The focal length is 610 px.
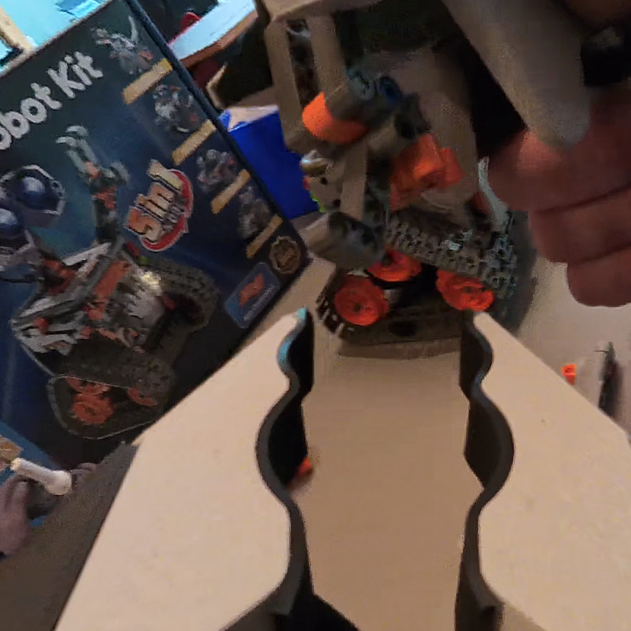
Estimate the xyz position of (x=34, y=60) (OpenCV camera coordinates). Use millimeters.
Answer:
(-161, -147, 407)

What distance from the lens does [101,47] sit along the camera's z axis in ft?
1.43

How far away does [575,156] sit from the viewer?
0.17m

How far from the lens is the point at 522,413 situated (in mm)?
95

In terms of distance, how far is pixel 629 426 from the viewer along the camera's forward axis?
0.826ft

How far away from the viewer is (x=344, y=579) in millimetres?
274

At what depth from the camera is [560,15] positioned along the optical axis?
145 mm

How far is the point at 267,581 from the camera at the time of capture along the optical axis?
7.0 centimetres

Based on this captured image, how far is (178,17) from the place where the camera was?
3.62m

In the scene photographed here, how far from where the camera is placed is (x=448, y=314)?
14.70 inches

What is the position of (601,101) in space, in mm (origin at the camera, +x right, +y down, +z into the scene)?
(78, -56, 162)
